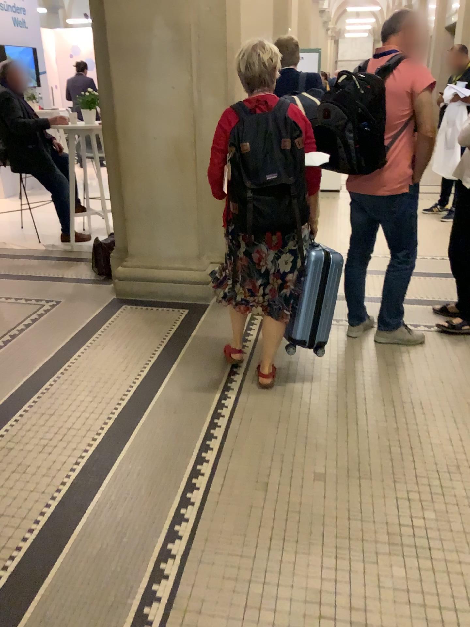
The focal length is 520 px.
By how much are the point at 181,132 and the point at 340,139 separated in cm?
122

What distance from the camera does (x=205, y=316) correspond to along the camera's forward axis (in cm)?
358

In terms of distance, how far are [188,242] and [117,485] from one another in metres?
2.02

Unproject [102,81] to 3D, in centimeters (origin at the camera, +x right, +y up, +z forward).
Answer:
(-85, 148, 335)

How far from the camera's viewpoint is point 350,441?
2.29m

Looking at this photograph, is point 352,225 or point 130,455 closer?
point 130,455

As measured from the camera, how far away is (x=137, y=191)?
358cm

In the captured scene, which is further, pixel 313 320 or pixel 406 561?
pixel 313 320

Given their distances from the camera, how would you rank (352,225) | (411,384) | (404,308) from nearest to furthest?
1. (411,384)
2. (352,225)
3. (404,308)

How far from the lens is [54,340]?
3221 mm

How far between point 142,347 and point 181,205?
1065 millimetres

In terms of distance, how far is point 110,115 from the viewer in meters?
3.42

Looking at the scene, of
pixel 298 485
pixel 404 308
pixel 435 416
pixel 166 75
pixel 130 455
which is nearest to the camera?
pixel 298 485

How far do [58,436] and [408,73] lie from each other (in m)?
2.38

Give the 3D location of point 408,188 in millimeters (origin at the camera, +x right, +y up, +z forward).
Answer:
(926, 659, 2807)

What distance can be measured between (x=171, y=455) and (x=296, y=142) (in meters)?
1.41

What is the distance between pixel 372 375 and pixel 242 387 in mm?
694

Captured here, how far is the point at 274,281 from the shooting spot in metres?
2.42

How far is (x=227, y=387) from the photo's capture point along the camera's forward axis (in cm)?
272

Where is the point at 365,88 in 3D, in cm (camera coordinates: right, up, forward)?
(62, 107, 251)

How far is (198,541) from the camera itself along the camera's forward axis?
1.79 m

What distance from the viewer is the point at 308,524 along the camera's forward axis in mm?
1852

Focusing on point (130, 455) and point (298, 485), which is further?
point (130, 455)
